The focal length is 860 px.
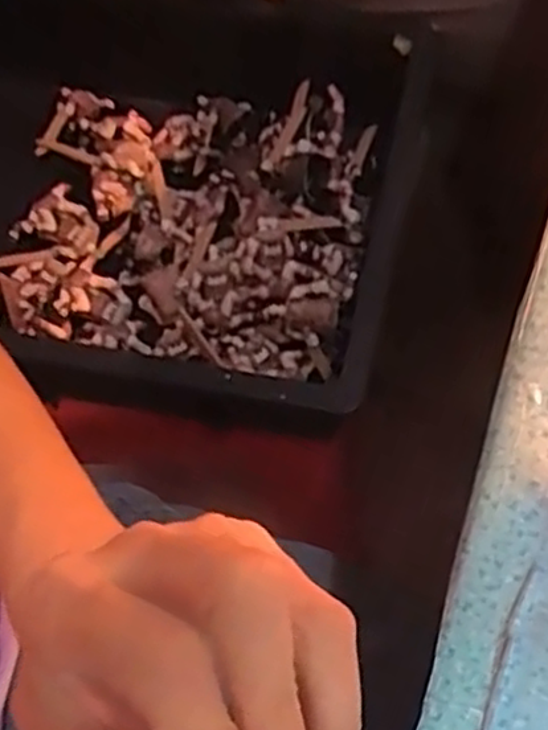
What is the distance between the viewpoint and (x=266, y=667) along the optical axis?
15.7 cm

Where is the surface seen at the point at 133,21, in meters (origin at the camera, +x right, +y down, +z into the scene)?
(-0.108, -0.259, 0.775)

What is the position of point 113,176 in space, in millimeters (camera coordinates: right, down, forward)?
(-120, -134, 718)

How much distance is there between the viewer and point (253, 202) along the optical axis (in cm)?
65.9

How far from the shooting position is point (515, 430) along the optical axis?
0.272 meters

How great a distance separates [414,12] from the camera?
0.684 m

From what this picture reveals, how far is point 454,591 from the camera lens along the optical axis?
0.250 meters

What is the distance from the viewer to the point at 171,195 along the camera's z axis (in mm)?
710

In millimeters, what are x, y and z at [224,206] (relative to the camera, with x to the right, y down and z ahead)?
(-35, -110, 696)

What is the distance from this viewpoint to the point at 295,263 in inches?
25.46

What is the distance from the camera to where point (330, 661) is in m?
0.176

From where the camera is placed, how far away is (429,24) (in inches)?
27.18

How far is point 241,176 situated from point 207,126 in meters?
0.067
